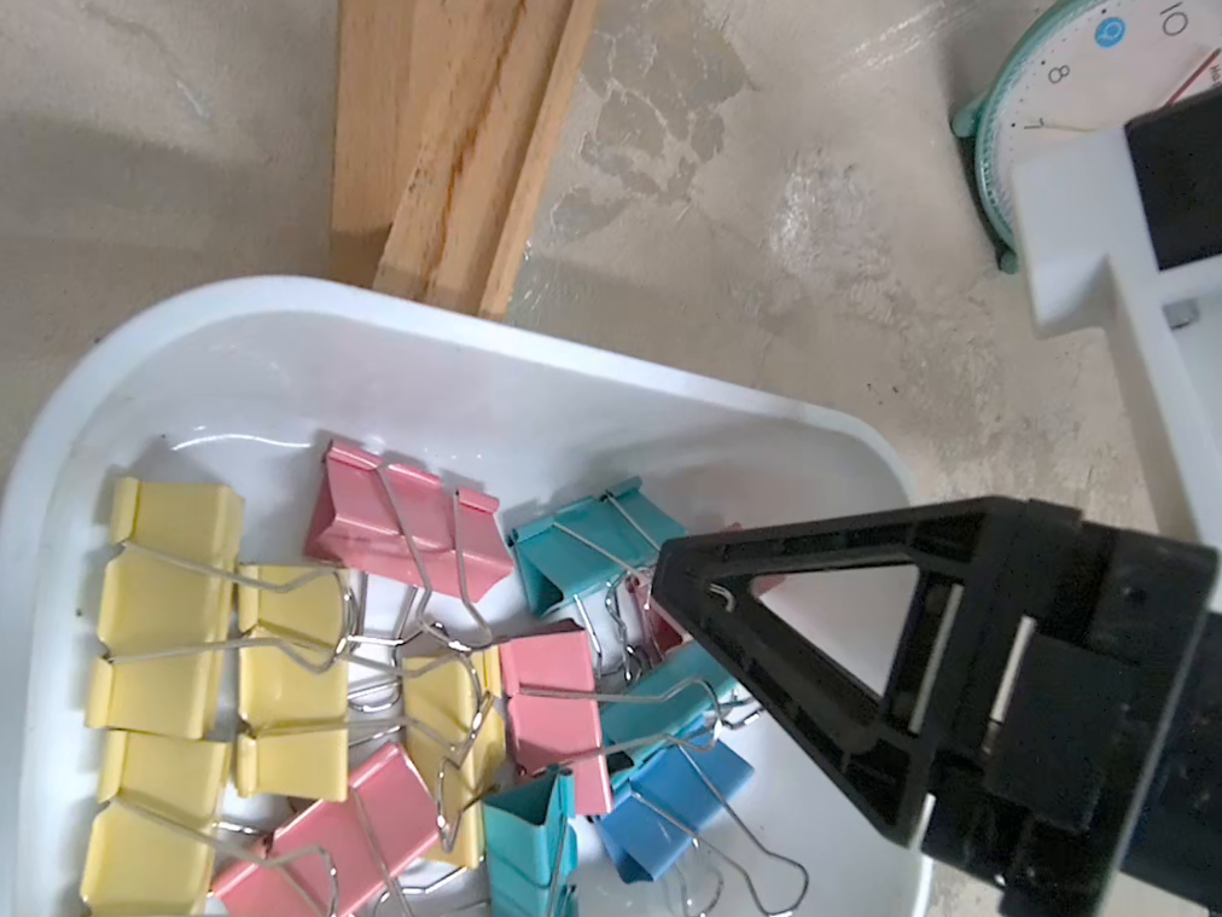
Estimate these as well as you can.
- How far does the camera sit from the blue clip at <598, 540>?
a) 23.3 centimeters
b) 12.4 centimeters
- a
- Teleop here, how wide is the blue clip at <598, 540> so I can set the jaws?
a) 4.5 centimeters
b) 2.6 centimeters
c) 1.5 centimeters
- b
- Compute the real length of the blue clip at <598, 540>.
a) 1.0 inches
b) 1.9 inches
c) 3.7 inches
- b
